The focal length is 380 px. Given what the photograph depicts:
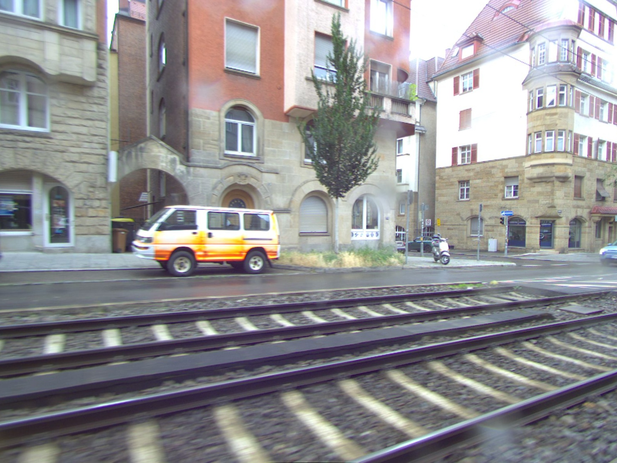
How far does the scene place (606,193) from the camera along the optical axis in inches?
1317

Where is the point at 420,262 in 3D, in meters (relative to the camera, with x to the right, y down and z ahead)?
(4.67, 1.22, 15.70)

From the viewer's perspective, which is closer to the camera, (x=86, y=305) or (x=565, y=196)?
(x=86, y=305)

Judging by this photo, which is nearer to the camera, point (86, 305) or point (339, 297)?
point (339, 297)

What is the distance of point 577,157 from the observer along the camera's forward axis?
3063 centimetres

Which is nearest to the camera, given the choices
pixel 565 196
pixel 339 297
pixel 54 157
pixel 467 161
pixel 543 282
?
pixel 339 297

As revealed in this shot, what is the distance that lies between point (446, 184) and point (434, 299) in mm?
31181

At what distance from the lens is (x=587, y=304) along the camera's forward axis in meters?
8.12

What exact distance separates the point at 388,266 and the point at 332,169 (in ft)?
13.5

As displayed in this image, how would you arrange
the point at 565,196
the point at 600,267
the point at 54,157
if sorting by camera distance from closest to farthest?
1. the point at 54,157
2. the point at 600,267
3. the point at 565,196

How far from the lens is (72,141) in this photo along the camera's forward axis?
1322 cm

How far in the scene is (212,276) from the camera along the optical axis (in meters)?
10.9

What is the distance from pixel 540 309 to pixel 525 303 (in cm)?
150

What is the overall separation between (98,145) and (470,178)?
31.0m

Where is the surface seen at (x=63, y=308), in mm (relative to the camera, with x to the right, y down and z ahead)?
(-8562, 2585, 13405)

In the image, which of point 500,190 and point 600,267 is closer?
point 600,267

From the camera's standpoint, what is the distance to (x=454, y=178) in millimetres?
36501

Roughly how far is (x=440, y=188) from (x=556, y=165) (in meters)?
10.8

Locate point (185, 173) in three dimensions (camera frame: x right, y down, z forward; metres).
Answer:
(-4.88, -2.23, 15.19)

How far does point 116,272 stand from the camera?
34.3 ft

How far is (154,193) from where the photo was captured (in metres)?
23.1

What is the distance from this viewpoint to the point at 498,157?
107 ft

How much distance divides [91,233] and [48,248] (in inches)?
54.7
